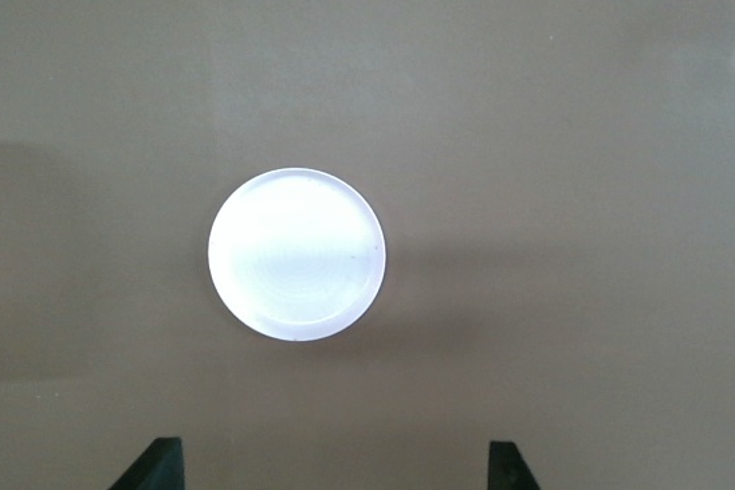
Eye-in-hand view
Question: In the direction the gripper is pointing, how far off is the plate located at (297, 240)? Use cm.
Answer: Around 40.2 cm forward.

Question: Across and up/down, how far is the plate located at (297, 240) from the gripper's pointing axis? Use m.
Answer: Shift 0.070 m to the left and 0.039 m up.

